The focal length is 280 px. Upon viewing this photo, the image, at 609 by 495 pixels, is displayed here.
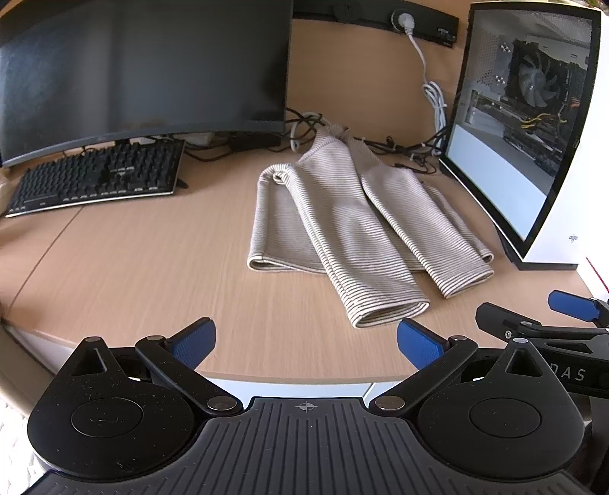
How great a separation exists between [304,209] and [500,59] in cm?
42.6

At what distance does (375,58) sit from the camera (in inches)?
19.98

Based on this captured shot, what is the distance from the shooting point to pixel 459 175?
501 mm

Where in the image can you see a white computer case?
(563, 152)

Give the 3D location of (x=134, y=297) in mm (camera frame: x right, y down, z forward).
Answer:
(-177, 49, 245)

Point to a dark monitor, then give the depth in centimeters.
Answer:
(145, 69), 32.1 centimeters

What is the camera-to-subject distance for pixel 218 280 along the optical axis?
0.278 metres

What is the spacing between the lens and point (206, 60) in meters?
0.336

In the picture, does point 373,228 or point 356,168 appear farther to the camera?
point 356,168

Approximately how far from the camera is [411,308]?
0.834ft

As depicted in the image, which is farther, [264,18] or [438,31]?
[438,31]

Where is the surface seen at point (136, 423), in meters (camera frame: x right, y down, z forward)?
(-0.038, 0.039, 0.045)

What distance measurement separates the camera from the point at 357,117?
1.956 feet

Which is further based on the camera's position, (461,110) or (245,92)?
(461,110)

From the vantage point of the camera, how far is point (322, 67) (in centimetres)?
51.9

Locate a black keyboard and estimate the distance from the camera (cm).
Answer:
(99, 179), 36.7 cm

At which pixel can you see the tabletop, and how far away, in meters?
[152,274], 0.273 meters

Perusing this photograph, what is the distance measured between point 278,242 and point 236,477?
285 millimetres

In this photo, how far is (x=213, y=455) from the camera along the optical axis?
0.134 ft

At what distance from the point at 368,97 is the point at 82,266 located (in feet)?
2.064

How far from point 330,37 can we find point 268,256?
497 mm
